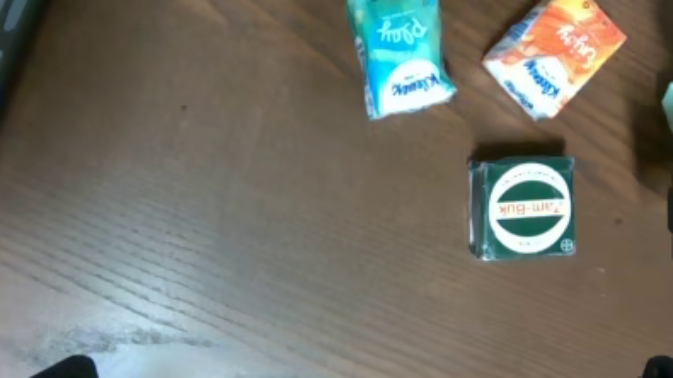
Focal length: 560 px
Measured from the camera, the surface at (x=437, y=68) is 0.316 meters away.
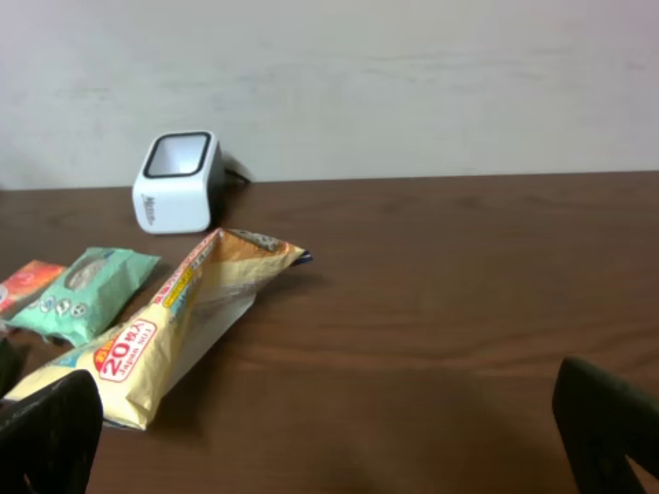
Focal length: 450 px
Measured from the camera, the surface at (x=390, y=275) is 0.418 meters away.
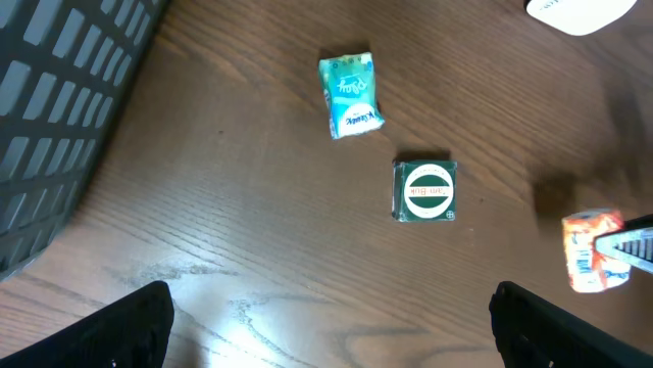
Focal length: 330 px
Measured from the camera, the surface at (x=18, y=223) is 0.204 meters away.
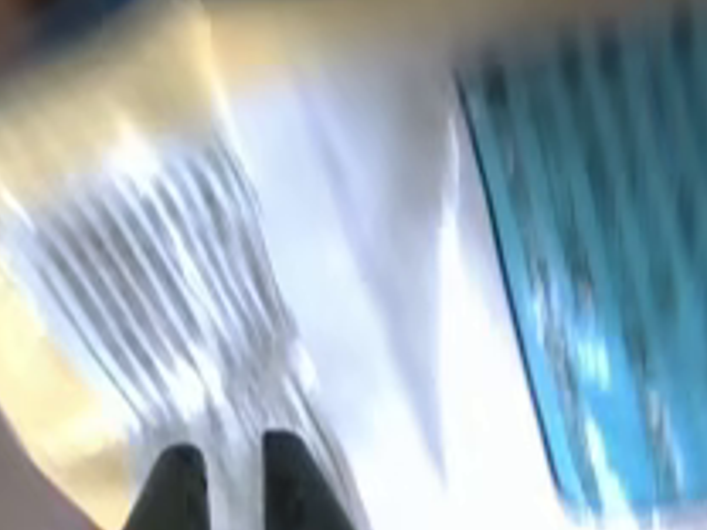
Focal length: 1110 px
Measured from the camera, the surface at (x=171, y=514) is 0.079 meters away.
